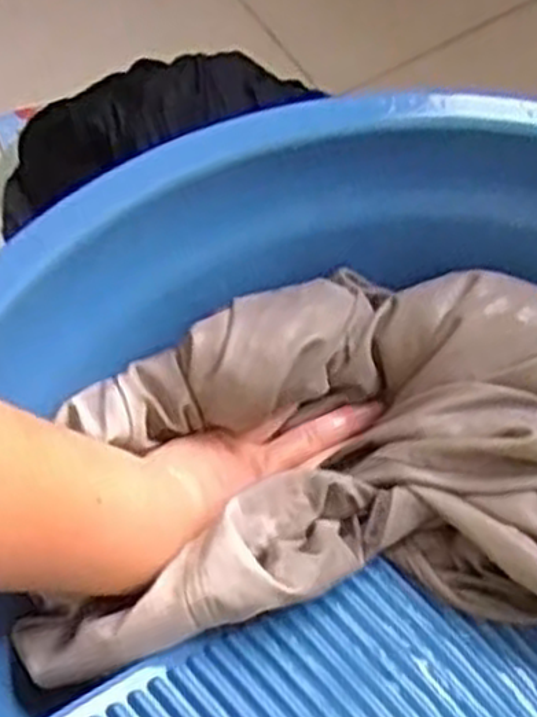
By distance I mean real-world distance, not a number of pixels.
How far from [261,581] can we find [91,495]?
7.6 cm

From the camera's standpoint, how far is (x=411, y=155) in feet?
1.61

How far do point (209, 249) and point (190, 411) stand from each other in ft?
0.26

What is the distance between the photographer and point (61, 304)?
0.45 meters

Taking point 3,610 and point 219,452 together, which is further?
point 219,452

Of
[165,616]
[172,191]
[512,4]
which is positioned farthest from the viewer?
[512,4]

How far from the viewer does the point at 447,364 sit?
0.47m

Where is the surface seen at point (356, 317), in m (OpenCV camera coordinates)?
(0.043, -0.019, 0.490)

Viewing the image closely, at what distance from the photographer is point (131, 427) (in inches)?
18.28

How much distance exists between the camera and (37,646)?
0.42m

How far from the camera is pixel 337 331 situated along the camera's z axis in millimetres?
478

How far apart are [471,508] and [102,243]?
7.98 inches

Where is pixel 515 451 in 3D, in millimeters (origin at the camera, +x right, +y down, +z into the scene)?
(112, 42, 447)

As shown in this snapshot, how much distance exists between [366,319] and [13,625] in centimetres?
21.8

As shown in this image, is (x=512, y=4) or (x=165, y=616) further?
(x=512, y=4)

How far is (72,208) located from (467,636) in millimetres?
261

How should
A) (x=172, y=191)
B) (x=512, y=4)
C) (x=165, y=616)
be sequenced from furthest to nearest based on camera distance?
(x=512, y=4) → (x=172, y=191) → (x=165, y=616)

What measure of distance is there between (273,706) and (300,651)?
29 mm

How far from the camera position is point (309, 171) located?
0.49m

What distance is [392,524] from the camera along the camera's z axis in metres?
0.45

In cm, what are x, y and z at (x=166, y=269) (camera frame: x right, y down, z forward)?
(-4.7, -4.1, 48.4)

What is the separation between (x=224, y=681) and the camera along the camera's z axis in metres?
0.40
